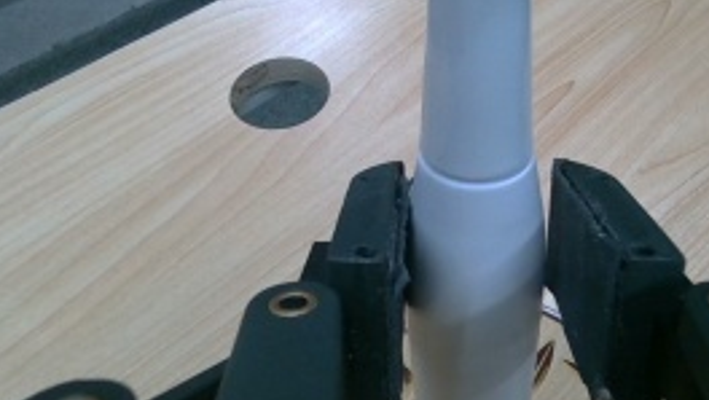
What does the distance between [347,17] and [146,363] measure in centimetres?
20.5

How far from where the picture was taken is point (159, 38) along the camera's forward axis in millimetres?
326

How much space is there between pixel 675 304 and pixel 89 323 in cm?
21.9

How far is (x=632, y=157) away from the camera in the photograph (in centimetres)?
25.9

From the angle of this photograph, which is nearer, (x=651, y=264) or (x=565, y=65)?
(x=651, y=264)

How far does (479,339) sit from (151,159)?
21.9cm

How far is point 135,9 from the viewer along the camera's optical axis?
1.301 metres

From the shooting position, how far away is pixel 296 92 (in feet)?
0.984

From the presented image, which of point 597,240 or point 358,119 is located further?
point 358,119

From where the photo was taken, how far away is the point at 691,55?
0.294 meters

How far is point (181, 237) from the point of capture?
25.3 centimetres

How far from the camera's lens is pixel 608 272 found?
7.1 centimetres

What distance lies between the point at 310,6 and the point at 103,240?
0.169 meters

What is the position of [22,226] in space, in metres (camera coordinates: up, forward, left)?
(-0.011, 0.262, 0.138)

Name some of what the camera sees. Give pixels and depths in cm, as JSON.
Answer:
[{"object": "white handle", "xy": [474, 108], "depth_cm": 8.1}]

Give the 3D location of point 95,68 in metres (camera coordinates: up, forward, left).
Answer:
(0.069, 0.315, 0.133)

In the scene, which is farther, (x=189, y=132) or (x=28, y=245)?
(x=189, y=132)

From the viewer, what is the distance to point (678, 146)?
0.853ft
